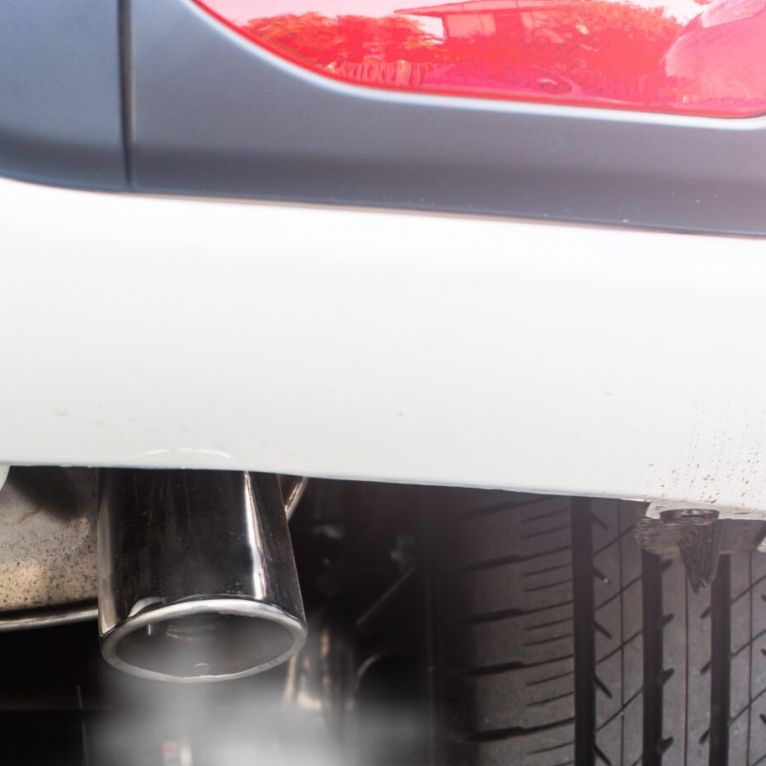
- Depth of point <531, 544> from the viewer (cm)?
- 82.4 cm.
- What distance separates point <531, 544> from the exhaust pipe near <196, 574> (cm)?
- 20.2 cm.
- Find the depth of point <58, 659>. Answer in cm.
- 103.4 cm.
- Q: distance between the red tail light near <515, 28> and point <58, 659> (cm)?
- 50.2 cm.
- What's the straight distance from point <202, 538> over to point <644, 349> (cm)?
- 16.8 cm.
